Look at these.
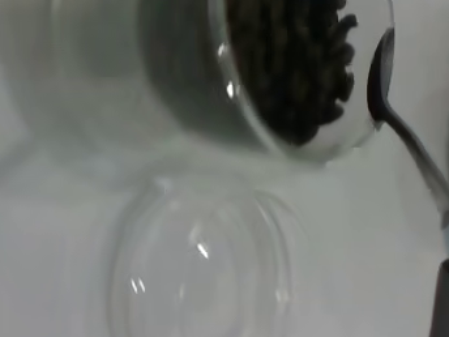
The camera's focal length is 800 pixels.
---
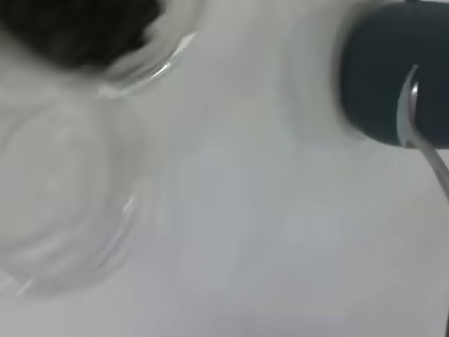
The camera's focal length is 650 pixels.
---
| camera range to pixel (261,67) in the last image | 0.352 metres. |
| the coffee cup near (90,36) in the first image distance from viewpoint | 0.266 metres. |
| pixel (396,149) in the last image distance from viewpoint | 0.486 metres. |
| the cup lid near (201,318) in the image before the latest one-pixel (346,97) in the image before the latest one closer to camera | Pixel (346,97) in the image before the latest one. |
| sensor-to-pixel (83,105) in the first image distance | 0.264 metres. |
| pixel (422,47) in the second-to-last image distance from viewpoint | 0.442 metres. |
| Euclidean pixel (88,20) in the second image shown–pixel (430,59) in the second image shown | 0.237 metres. |
